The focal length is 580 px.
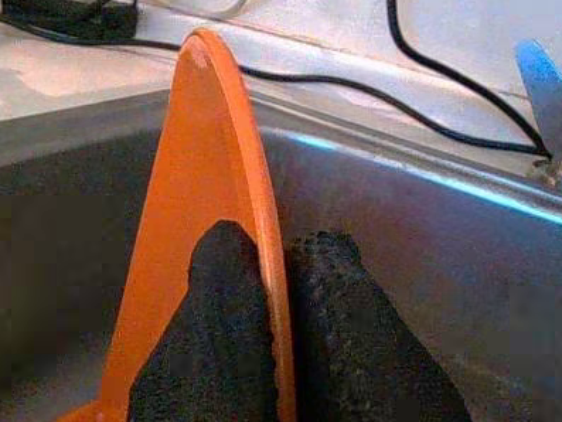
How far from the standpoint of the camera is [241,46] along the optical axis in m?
0.49

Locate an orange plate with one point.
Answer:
[197,177]

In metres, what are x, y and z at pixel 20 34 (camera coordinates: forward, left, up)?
(0.497, 0.239, 0.162)

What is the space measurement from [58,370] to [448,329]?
9.64 inches

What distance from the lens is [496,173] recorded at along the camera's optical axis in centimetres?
36.2

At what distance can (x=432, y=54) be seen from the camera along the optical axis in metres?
0.44

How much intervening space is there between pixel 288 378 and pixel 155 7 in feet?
1.72

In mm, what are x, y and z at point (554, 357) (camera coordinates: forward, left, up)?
(345, -160, -87)

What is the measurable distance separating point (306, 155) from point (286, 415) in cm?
31.8

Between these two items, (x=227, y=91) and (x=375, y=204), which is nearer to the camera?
(x=227, y=91)

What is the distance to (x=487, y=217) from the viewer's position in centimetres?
34.3

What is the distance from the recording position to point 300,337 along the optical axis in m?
0.07

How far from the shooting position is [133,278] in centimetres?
22.5

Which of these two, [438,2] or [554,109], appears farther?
[438,2]

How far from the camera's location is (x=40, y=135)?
0.30 metres

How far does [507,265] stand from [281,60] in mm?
249

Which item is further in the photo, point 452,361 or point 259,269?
point 452,361

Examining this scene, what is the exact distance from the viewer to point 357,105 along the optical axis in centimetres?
45.3
